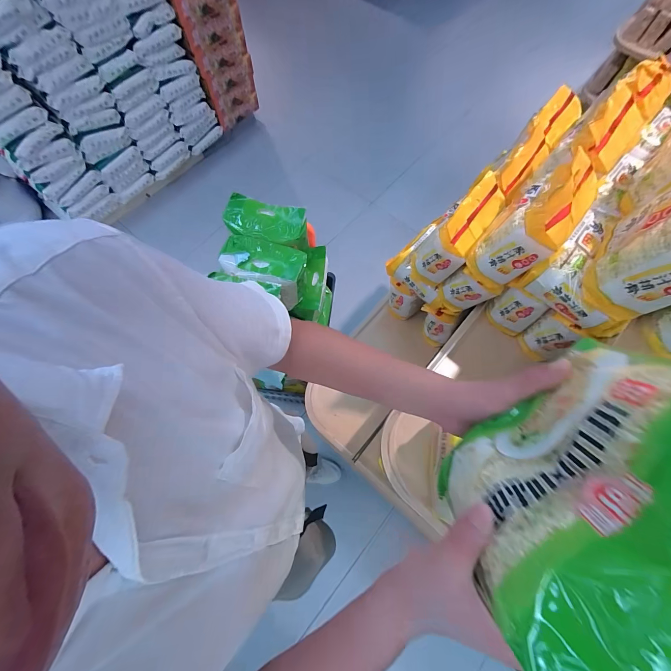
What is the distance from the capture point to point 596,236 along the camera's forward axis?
0.56m

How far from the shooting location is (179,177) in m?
2.09

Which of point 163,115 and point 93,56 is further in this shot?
point 163,115

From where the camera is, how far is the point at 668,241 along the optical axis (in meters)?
0.40

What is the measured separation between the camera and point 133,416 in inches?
8.29

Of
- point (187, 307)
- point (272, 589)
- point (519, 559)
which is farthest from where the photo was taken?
point (272, 589)

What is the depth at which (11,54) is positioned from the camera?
109.3 centimetres

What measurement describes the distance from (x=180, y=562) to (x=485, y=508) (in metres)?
0.22

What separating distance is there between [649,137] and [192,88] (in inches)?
77.19

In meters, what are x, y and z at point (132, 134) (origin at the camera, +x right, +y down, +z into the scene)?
(-1.023, -1.010, 1.569)

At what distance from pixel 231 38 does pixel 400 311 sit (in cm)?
176.4

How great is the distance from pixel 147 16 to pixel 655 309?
202.5 centimetres

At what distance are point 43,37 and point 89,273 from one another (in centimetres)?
163.4

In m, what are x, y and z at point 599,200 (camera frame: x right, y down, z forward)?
(0.513, -0.263, 0.606)

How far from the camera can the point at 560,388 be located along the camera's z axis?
0.26m

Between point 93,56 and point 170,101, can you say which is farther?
point 170,101

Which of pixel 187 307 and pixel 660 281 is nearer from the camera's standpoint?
pixel 187 307

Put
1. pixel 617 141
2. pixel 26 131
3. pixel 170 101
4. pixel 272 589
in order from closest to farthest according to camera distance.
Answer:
pixel 272 589 → pixel 617 141 → pixel 26 131 → pixel 170 101

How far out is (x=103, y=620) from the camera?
0.573 ft

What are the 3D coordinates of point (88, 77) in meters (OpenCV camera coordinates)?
(-1.031, -1.078, 1.302)

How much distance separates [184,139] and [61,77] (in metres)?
0.62

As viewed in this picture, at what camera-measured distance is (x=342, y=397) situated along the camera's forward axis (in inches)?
37.91

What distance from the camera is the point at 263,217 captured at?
843 mm
